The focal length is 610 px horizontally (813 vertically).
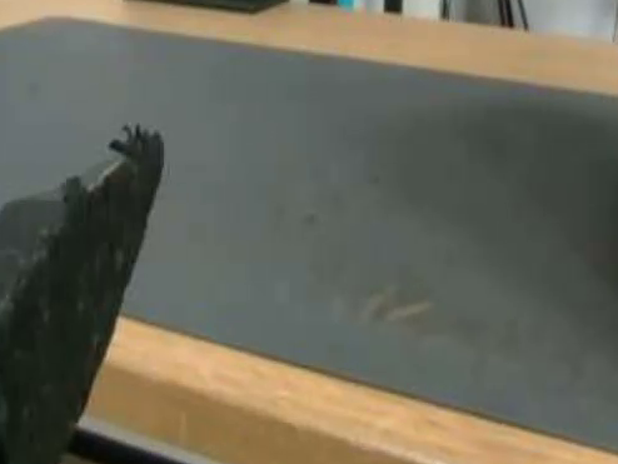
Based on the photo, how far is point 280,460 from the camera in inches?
9.93

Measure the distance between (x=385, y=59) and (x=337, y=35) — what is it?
11.3 cm

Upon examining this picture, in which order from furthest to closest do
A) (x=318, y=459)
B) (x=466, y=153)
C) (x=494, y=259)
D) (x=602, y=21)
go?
(x=602, y=21)
(x=466, y=153)
(x=494, y=259)
(x=318, y=459)

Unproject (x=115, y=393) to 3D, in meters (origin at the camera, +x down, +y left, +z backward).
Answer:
(0.050, 0.080, -0.272)

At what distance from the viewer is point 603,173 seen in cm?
40.0

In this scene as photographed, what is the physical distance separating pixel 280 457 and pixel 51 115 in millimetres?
320

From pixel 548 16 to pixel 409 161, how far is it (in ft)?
9.214

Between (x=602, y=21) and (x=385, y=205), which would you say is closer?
(x=385, y=205)

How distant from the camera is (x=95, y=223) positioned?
4.09 inches

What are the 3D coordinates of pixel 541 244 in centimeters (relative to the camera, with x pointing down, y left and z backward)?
(0.5, -12.9, -32.9)

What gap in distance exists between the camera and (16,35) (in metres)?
0.665

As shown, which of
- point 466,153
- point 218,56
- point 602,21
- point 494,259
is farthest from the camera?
point 602,21

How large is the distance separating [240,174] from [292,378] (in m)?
0.163

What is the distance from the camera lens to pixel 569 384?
0.245m

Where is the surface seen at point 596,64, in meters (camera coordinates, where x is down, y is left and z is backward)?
(-0.139, -0.320, -0.639)

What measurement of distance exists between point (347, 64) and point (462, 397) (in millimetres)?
406

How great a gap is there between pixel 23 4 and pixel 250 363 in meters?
0.708

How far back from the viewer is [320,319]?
11.03 inches

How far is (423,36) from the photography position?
0.725 metres

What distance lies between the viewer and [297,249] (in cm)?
32.5

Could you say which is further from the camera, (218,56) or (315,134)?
(218,56)

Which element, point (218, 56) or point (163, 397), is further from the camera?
point (218, 56)

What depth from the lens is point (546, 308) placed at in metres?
0.285
